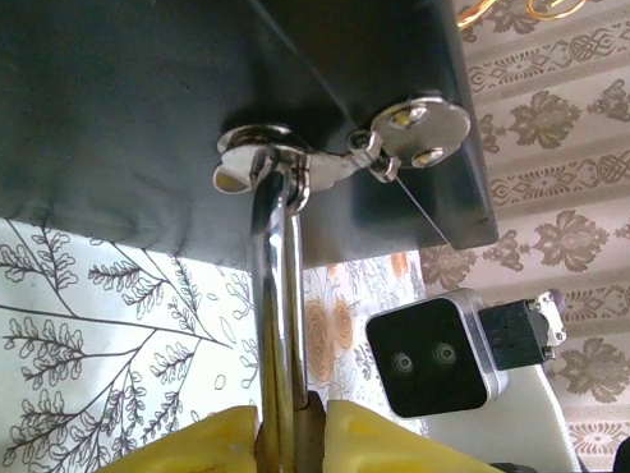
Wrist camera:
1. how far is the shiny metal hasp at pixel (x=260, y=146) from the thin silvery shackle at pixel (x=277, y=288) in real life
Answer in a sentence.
From the thin silvery shackle at pixel (x=277, y=288) to the shiny metal hasp at pixel (x=260, y=146) it is 1.9 cm.
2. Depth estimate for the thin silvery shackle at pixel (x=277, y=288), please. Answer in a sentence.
The estimated depth of the thin silvery shackle at pixel (x=277, y=288) from the camera is 6.3 cm.
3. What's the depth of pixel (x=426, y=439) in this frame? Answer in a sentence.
Pixel (x=426, y=439) lies at roughly 7.6 cm from the camera.
